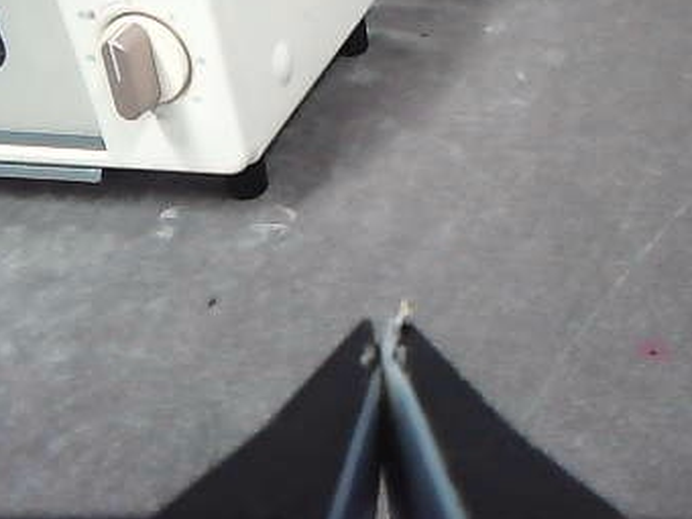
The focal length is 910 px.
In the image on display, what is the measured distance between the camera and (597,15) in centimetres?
50.5

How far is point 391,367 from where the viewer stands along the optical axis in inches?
4.47

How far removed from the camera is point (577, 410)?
28.2cm

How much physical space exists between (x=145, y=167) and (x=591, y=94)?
21.3 centimetres

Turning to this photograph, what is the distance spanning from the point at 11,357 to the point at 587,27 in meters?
0.34

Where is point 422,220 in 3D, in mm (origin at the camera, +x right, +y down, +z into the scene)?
(31, -16, 370)

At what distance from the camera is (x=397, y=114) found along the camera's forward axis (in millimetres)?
444

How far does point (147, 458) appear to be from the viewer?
0.29m

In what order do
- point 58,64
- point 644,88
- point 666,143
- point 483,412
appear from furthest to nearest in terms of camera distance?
point 644,88, point 666,143, point 58,64, point 483,412

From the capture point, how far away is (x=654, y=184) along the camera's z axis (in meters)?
0.37

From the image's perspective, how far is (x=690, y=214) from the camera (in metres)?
0.35

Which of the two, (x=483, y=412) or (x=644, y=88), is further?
(x=644, y=88)

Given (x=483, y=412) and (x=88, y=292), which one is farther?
(x=88, y=292)

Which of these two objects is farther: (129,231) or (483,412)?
(129,231)

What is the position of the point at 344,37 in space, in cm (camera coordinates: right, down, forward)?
(-0.1, -11.0, 44.8)

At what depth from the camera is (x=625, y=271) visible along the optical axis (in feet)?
1.08

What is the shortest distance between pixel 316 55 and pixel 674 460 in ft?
0.79

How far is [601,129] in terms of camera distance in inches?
16.05

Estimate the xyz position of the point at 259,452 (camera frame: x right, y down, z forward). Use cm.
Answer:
(-0.8, 1.9, 9.3)

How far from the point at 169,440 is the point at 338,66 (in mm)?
263

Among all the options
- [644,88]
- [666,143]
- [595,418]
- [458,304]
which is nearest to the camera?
[595,418]

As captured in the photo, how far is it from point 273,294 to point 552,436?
11.9 cm

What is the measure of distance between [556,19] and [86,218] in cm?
28.0
